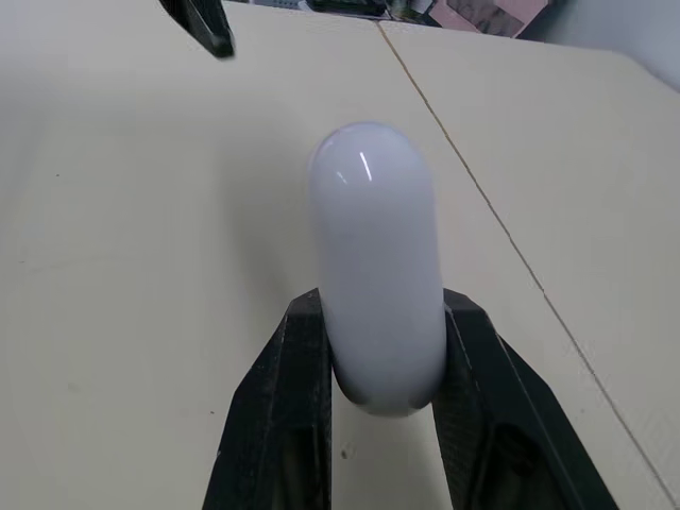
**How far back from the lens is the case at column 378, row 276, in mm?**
66 mm

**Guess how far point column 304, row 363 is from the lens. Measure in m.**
0.065 m

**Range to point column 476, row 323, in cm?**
7.3 cm

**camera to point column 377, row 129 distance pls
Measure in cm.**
7.2 cm

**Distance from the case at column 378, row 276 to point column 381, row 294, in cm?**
0.3 cm

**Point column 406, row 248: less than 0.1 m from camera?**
yep

